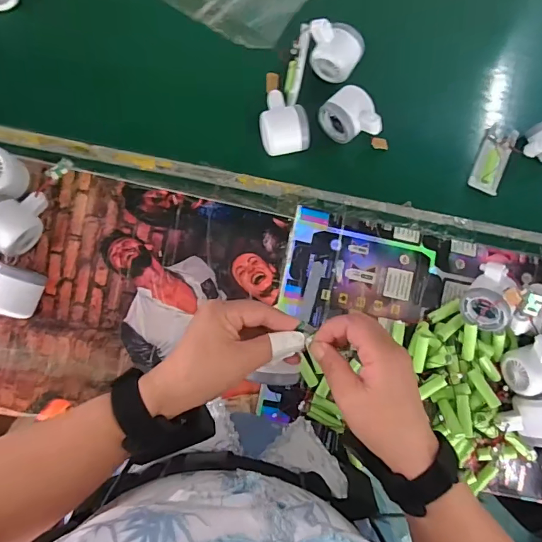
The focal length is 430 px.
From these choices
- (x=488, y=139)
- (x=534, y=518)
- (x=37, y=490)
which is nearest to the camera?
(x=37, y=490)

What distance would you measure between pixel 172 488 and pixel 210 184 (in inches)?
15.08

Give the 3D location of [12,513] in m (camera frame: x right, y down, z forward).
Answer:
(-0.168, 0.157, 0.279)

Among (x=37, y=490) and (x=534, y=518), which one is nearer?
(x=37, y=490)

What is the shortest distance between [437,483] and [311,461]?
140 mm

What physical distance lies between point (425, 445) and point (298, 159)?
1.482 ft

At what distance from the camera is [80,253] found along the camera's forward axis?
21.86 inches

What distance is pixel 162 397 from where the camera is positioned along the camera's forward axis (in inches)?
12.26

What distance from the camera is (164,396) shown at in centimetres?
31.1

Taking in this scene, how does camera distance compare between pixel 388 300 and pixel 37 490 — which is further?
pixel 388 300

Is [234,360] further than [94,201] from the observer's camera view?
No

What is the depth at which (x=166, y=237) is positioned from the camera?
563 millimetres

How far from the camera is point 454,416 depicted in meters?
0.524

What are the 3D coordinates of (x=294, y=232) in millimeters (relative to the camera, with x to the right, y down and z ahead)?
(31, -51, 571)

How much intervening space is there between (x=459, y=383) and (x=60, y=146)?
1.979 feet

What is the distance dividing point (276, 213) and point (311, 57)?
223 millimetres

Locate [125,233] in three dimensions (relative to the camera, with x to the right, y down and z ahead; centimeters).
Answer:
(-19.0, -4.9, 56.1)

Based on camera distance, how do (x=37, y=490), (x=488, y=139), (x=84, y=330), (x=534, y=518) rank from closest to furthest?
(x=37, y=490) < (x=84, y=330) < (x=488, y=139) < (x=534, y=518)

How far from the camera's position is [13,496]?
11.00 inches

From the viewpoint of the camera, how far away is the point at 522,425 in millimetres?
529

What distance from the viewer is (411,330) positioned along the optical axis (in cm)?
56.6

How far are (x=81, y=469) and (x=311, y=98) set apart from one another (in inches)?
21.04

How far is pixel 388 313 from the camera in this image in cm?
57.0
